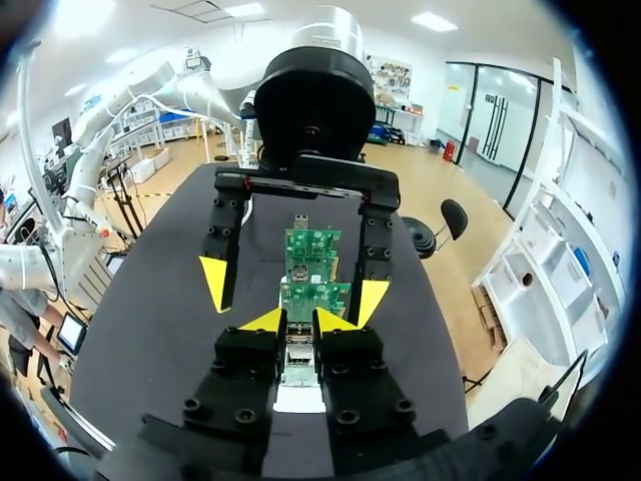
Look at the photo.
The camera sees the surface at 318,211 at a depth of 0.529 m.
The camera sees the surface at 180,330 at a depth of 0.270 m.
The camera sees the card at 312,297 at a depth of 0.203 m.
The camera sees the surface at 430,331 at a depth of 0.286 m.
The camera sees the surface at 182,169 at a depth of 2.494 m.
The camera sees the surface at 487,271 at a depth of 1.071 m.
